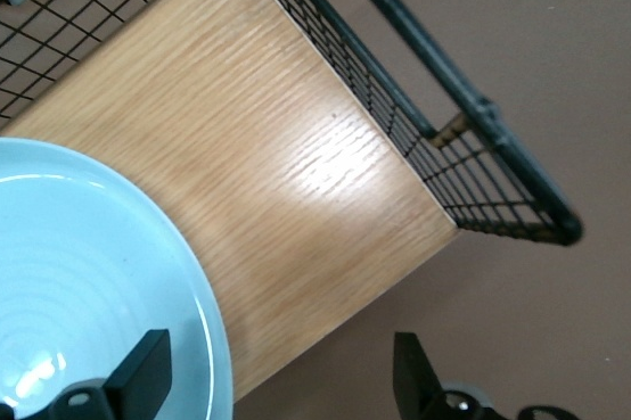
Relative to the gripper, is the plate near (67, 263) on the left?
Yep
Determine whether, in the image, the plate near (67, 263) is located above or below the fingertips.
Above
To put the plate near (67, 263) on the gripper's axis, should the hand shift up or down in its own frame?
Up
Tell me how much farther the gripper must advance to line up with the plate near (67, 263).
1.8 cm
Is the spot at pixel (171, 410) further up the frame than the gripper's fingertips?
Nope
